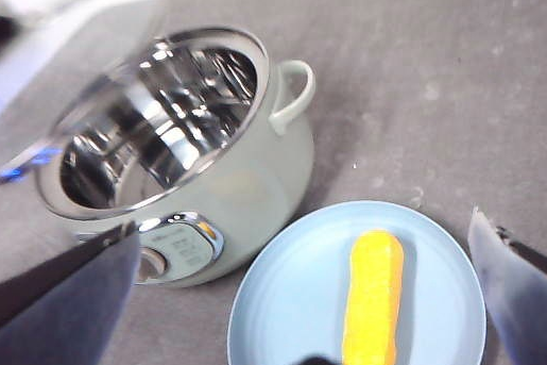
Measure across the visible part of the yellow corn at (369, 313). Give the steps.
Actual size ≈ 3.6 cm
Edge pixels: (346, 312), (397, 316)
Size in pixels = √((397 − 346)² + (316 − 312)²) = 51 px
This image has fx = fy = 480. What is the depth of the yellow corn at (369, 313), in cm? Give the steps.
Distance = focal length × actual size ÷ size in pixels = 480 × 3.6 ÷ 51 = 33.9 cm
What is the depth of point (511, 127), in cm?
45.4
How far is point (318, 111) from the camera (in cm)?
56.3
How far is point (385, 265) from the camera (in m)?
0.36
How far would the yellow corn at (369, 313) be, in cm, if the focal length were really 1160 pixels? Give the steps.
Distance = focal length × actual size ÷ size in pixels = 1160 × 3.6 ÷ 51 = 81.9 cm
